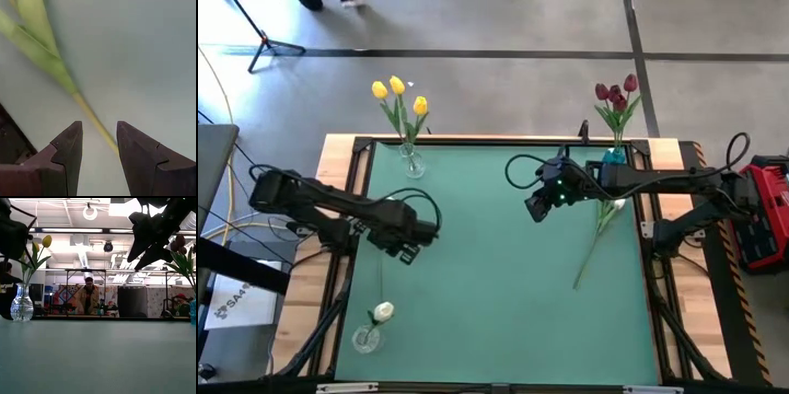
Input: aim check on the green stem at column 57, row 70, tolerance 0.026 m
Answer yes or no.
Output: No.
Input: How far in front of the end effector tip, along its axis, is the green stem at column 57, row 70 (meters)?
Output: 0.036 m.
